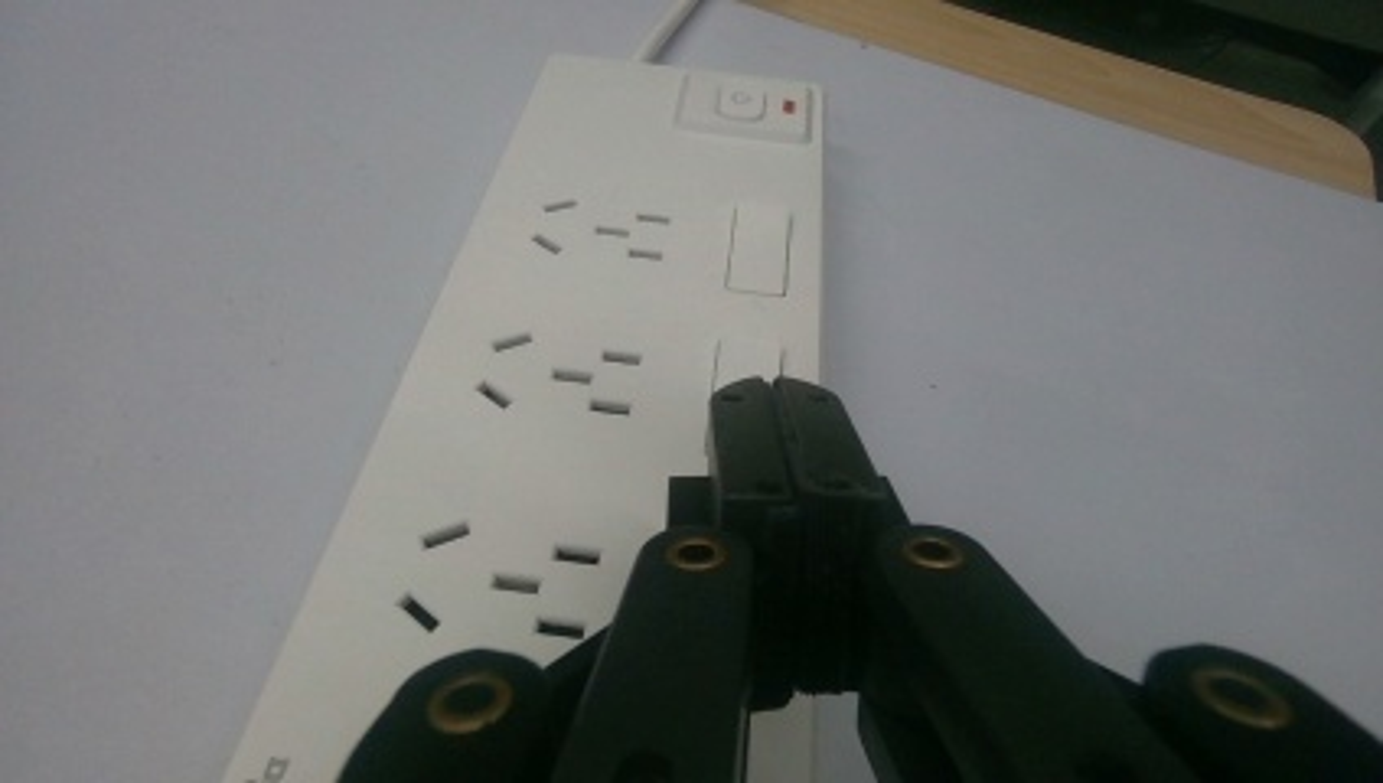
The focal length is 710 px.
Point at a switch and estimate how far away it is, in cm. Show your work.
Position in the image: (761, 233)
Opposite edges: (732, 247), (788, 251)
Size in the image = √((788 - 732)² + (251 - 247)²) = 56 px
Actual size ≈ 1.3 cm
Distance from the camera = focal length × actual size / size in the image = 710 × 1.3 / 56 = 16.5 cm
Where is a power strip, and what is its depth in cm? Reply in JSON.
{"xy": [631, 295], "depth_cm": 16.0}
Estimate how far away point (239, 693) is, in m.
0.129
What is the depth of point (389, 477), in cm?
13.0
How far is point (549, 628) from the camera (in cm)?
11.7
